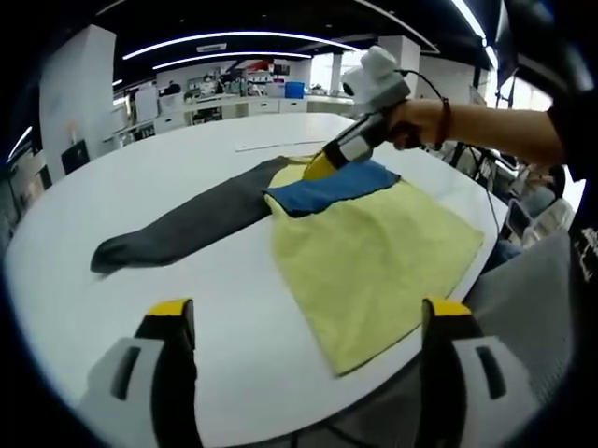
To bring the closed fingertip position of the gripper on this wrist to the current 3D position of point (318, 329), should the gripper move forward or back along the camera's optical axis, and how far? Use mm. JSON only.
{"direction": "forward", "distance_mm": 41}

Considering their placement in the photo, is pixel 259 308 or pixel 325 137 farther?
pixel 325 137

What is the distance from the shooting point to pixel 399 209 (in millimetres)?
331

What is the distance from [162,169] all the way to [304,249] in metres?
0.464

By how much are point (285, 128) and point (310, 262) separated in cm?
68.7

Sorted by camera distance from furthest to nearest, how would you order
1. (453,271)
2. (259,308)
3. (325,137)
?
(325,137) > (453,271) > (259,308)

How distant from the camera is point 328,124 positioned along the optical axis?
34.40 inches

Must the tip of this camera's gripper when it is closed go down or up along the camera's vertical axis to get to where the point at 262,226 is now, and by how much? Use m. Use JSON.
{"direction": "up", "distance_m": 0.040}

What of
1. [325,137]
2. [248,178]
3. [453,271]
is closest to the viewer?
[453,271]

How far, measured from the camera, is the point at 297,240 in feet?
0.826

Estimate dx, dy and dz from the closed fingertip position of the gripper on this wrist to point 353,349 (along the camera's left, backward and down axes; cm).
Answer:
(-4.6, -2.3, 6.9)

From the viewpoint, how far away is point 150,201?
30.4cm

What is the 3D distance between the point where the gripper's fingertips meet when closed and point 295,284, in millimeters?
83

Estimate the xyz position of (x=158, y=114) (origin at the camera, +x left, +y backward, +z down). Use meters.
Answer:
(1.731, -1.567, -1.224)

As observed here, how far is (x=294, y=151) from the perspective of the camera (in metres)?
0.525

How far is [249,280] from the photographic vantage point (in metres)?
0.202

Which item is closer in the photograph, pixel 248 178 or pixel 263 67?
pixel 248 178

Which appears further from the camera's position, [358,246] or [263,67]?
[263,67]

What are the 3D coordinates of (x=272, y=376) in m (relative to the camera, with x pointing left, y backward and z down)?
(0.029, -0.124, 0.133)

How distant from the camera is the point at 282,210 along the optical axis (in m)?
0.292

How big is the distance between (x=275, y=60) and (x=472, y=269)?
24.496 ft

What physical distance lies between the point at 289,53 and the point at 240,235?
7548 millimetres

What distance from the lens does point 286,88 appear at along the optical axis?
2.348m

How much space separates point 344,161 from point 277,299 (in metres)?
0.181

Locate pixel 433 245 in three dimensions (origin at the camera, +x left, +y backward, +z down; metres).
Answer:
(-0.199, -0.262, 0.041)

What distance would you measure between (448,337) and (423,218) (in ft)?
0.998

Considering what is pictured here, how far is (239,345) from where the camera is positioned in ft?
0.471
